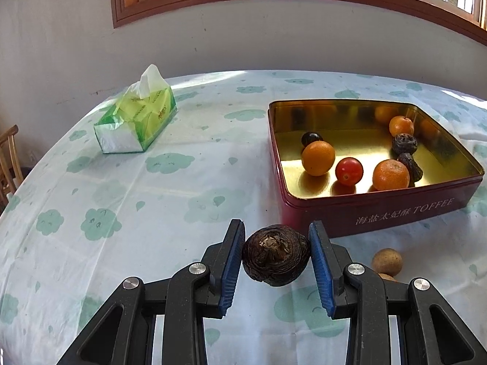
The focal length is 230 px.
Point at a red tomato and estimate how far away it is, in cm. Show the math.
Position in the image: (349, 171)
Endpoints: (349, 157), (349, 186)
Span in pixels = 186 - 157 = 29 px
Actual span ≈ 3.0 cm
Distance from the camera = focal length · actual span / span in pixels = 230 · 3.0 / 29 = 23.8 cm
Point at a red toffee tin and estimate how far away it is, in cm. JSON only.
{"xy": [385, 212], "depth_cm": 17.1}
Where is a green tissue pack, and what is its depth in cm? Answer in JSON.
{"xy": [137, 125], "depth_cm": 26.6}
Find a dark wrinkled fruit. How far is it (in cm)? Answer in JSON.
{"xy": [275, 260], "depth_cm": 10.0}
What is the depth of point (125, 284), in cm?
6.2
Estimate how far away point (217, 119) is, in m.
0.355
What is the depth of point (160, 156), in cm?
27.9
